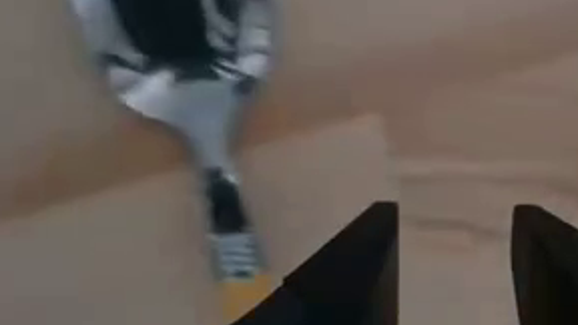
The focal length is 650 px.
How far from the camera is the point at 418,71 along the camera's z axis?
6.52 inches

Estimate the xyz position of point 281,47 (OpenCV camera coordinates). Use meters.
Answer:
(-0.001, -0.028, 0.158)

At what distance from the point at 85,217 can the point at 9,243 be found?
0.02 meters

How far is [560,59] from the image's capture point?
173mm

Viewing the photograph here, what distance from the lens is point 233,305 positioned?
16.5 cm

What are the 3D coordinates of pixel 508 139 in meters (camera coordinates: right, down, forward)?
(0.061, -0.006, 0.174)

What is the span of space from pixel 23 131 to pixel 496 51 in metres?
0.12

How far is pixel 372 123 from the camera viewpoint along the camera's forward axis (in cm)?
16.6

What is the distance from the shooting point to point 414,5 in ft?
0.53

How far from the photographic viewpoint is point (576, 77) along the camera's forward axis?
175 millimetres

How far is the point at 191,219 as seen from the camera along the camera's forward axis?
160 mm

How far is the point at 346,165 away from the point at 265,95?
2.7 centimetres

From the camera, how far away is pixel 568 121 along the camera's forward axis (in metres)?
0.18

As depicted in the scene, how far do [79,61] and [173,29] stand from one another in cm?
2.3

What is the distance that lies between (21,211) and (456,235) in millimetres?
106

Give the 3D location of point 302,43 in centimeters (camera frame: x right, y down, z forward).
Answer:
(0.4, -2.9, 15.9)

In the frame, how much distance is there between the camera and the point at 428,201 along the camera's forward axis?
0.17 m
